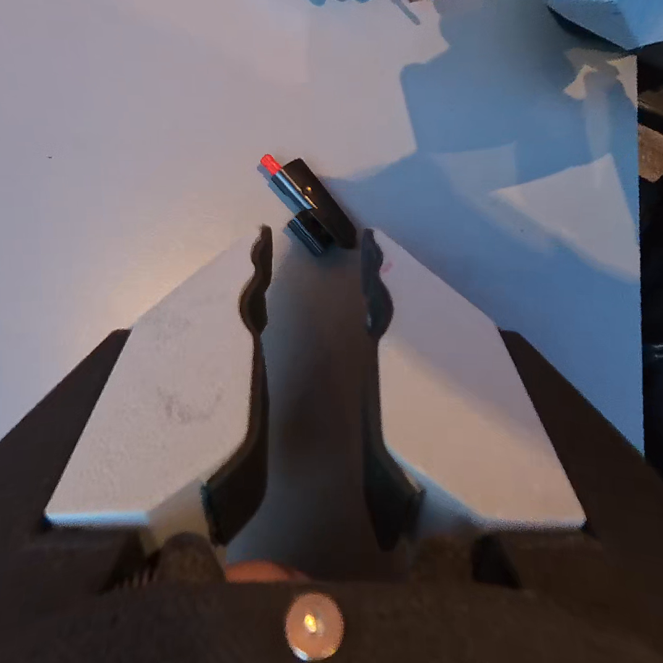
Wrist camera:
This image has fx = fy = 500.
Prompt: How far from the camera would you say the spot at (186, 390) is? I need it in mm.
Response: 83mm.

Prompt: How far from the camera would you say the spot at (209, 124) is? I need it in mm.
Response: 170mm.

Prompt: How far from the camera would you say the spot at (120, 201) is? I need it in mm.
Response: 152mm.

